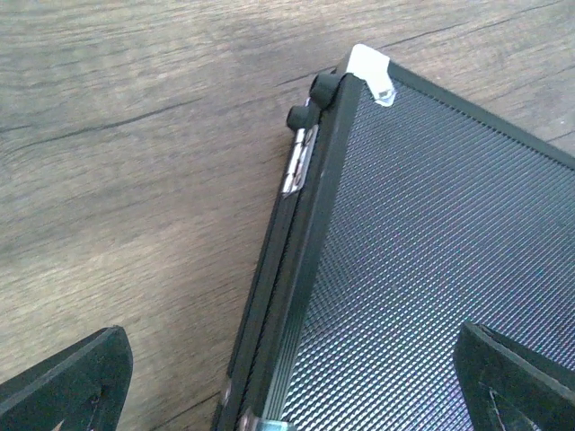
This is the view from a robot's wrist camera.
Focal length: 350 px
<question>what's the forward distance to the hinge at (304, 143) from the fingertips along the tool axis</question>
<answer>85 mm</answer>
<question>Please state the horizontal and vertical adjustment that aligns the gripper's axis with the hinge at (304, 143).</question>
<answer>right by 5 mm and up by 36 mm</answer>
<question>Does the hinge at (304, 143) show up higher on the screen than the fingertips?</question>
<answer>yes</answer>
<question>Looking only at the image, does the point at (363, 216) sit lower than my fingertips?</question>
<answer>no</answer>
